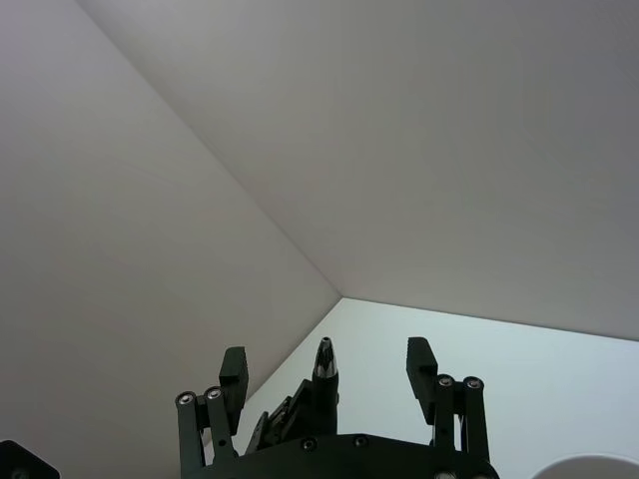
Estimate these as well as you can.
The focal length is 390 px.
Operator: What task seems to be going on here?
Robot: No clear task can be made out, as the open gripper is just held over a white surface near a corner of plain walls.
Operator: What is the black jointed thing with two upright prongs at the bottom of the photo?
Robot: It looks like the robot's own gripper, with its two fingers held apart.
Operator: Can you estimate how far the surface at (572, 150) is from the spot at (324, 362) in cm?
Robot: 22.4 centimeters
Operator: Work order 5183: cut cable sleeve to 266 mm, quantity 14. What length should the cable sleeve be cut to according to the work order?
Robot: The work order says to cut the cable sleeve to 266 mm.
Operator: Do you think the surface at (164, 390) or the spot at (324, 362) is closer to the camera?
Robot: The spot at (324, 362)
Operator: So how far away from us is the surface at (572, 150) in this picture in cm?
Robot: 26.1 centimeters
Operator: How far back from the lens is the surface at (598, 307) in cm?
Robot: 36.1 centimeters
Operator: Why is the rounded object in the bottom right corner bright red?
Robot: It isn't red; the rounded object in that corner is white or pale.
